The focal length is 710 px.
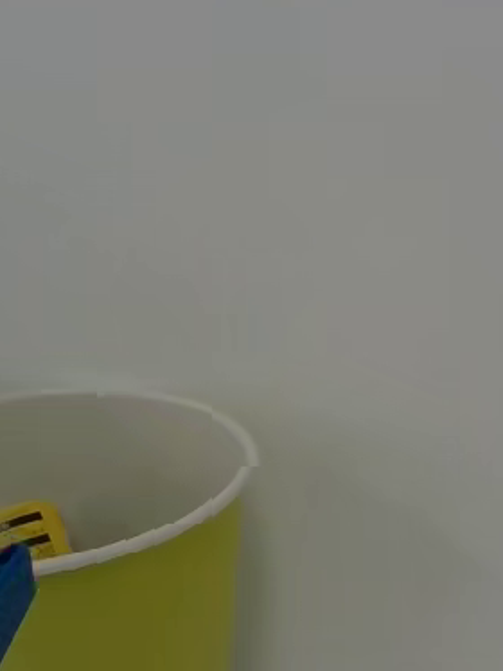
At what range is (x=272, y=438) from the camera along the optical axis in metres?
0.428

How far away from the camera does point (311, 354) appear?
0.412m

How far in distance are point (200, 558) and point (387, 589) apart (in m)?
0.205

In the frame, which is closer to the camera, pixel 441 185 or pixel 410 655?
pixel 441 185

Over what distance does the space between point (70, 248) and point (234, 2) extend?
0.161 m

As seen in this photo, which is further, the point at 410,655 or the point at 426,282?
the point at 410,655

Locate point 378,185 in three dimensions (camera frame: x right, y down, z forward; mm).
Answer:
(69, -81, 383)

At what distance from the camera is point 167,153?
0.392m

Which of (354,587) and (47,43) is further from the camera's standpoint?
(354,587)

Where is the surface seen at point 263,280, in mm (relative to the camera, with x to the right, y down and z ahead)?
(7, -31, 404)

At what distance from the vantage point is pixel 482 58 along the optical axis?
36.0 cm

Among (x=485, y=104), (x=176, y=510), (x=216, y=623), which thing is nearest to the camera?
(x=216, y=623)

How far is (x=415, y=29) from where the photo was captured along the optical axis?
36.0cm

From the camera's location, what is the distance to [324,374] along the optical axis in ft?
1.359

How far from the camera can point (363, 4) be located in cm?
36.0

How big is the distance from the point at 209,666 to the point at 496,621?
21.8 centimetres

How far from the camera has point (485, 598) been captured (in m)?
0.440

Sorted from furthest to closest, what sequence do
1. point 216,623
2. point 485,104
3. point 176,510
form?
point 176,510
point 485,104
point 216,623

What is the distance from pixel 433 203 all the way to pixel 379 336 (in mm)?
80

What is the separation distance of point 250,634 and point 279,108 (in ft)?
1.093

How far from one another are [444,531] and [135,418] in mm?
203

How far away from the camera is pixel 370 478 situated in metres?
0.428

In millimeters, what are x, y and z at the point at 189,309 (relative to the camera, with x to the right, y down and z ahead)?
(-35, -15, 414)
